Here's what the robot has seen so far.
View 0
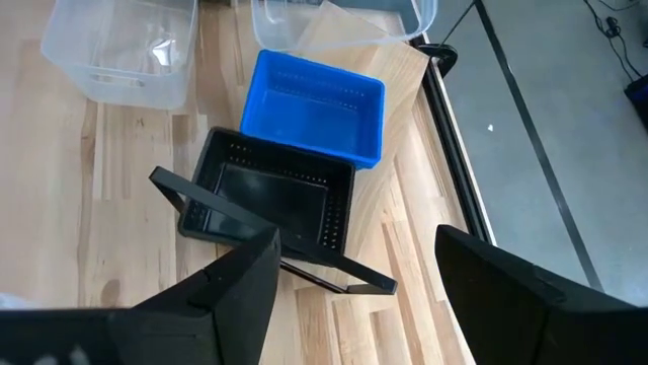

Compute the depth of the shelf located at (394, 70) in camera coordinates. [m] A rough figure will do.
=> 0.5 m.
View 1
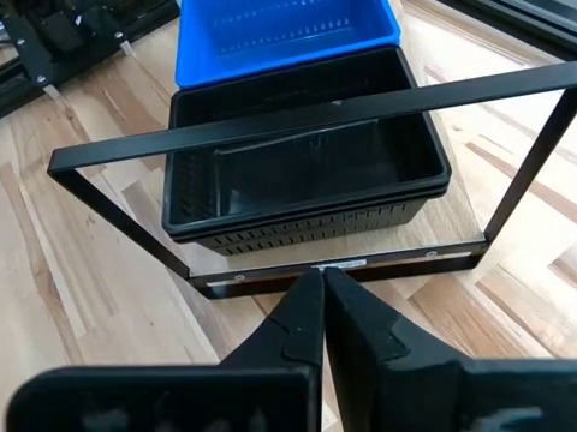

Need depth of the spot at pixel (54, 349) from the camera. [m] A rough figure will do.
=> 0.3 m.
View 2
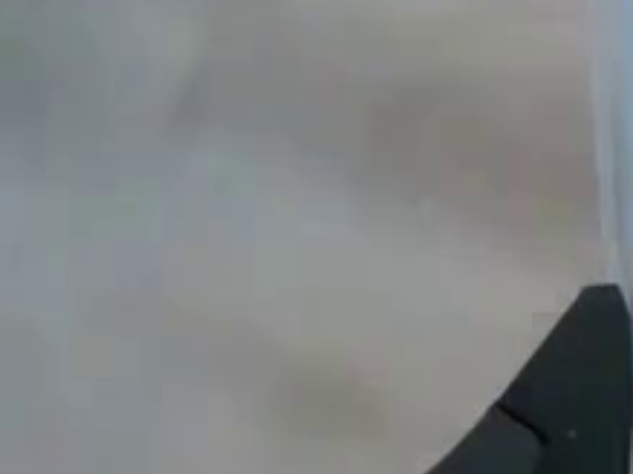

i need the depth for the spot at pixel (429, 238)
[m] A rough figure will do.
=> 0.3 m.
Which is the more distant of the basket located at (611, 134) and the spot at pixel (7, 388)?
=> The spot at pixel (7, 388).
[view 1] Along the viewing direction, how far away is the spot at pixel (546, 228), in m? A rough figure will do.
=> 0.3 m.
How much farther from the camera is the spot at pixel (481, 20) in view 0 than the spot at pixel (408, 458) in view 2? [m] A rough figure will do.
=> 2.0 m.
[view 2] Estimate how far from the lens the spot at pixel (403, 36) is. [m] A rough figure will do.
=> 0.3 m.
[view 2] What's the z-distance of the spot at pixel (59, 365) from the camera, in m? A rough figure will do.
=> 0.3 m.
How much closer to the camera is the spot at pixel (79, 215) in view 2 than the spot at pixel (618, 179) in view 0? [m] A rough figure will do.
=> 1.7 m.
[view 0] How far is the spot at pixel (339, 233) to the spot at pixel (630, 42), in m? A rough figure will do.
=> 3.5 m.
